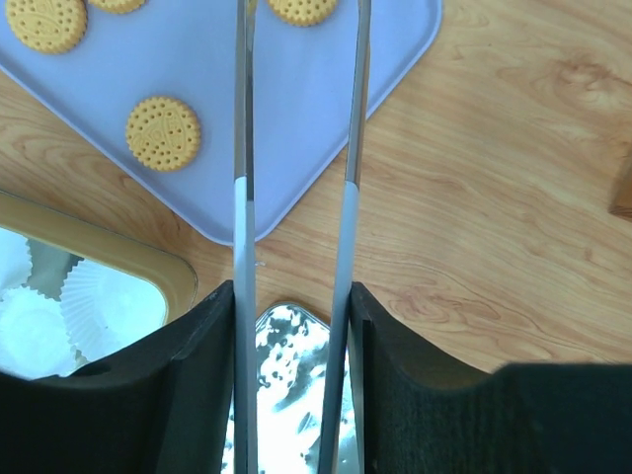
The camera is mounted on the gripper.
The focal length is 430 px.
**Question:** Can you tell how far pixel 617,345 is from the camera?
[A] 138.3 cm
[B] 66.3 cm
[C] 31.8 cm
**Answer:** [C]

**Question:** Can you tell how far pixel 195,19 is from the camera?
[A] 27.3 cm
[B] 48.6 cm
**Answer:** [A]

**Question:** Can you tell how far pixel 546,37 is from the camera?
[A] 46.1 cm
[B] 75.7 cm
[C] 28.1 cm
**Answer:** [C]

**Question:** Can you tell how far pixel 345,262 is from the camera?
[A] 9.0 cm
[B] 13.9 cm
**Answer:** [B]

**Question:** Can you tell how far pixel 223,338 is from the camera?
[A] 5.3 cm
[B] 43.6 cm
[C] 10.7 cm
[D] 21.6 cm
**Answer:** [C]

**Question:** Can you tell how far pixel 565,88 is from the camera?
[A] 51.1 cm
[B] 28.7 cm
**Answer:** [B]

